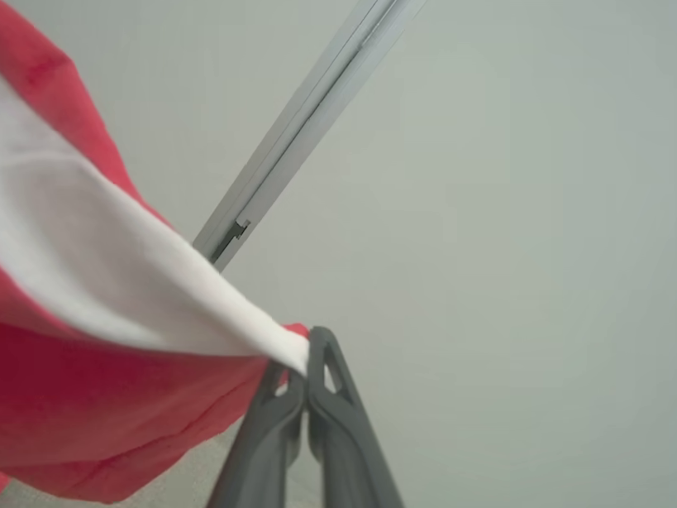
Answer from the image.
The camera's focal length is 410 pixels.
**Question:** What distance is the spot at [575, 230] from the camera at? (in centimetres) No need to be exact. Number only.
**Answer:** 62

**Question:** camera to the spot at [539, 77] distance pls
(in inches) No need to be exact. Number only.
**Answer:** 23

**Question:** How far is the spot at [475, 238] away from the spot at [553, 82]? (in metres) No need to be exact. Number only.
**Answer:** 0.22

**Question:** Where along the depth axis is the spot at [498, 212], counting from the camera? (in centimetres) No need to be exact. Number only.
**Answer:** 62

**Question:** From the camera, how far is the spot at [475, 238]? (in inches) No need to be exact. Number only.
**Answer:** 25

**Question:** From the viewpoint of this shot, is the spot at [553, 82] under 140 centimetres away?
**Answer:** yes

